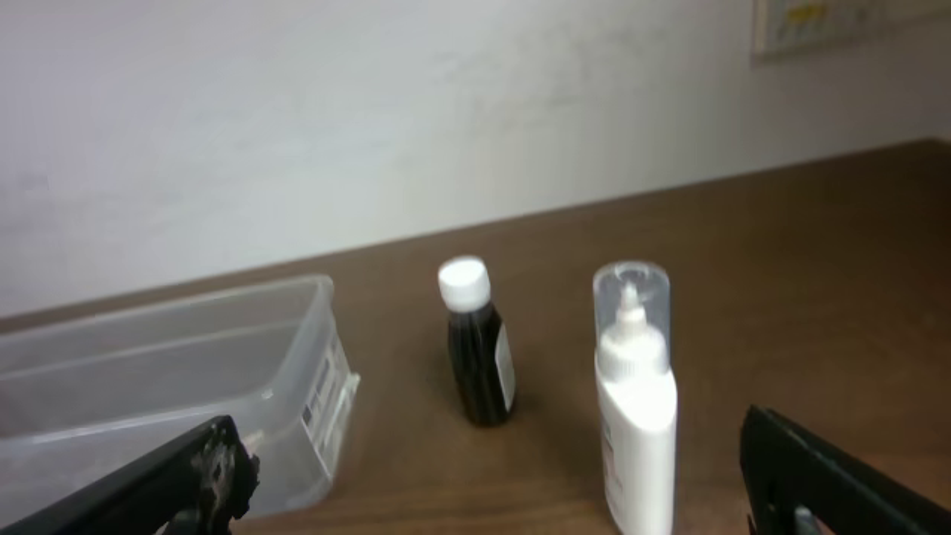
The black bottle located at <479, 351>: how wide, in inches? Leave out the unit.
1.5
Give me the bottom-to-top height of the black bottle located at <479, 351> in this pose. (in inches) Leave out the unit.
4.4
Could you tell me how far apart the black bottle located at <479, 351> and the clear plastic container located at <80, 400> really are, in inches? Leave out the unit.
14.1
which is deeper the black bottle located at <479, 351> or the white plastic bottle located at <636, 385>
black bottle
